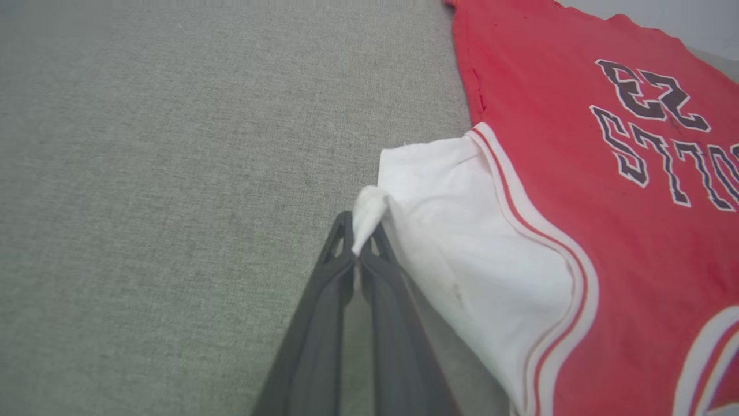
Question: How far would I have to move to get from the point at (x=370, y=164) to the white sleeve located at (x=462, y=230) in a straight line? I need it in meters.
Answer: about 0.061 m

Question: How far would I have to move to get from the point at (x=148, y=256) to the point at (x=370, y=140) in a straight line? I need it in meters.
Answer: about 0.125 m

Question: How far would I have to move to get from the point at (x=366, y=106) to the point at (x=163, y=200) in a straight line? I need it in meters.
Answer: about 0.125 m

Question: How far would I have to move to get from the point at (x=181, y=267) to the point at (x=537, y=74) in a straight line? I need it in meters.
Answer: about 0.278 m

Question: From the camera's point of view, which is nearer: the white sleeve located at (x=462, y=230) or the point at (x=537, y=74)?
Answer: the white sleeve located at (x=462, y=230)

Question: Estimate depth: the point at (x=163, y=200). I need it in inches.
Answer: about 5.4 in

